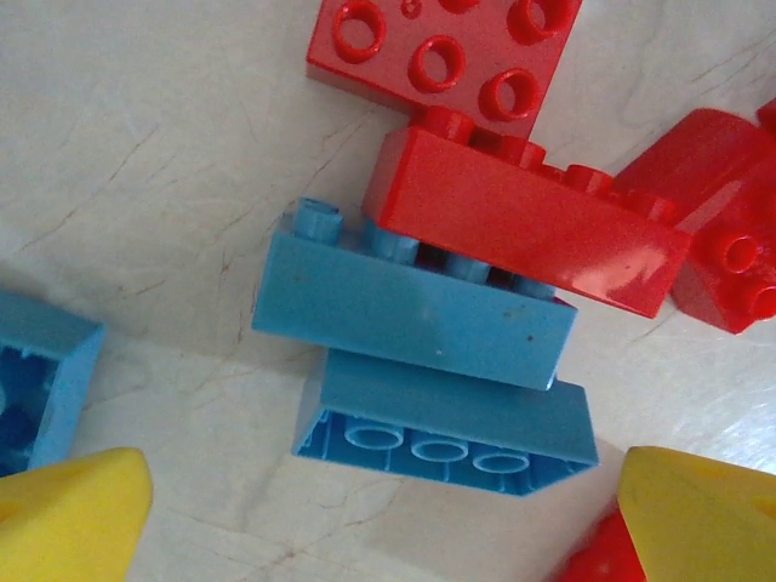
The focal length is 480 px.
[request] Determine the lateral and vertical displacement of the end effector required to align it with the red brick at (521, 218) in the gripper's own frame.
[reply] right: 2.6 cm / up: 4.5 cm
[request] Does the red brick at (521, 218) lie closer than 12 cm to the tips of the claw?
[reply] yes
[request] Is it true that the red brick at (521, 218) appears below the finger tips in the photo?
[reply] no
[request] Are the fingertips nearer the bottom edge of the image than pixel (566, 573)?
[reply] no
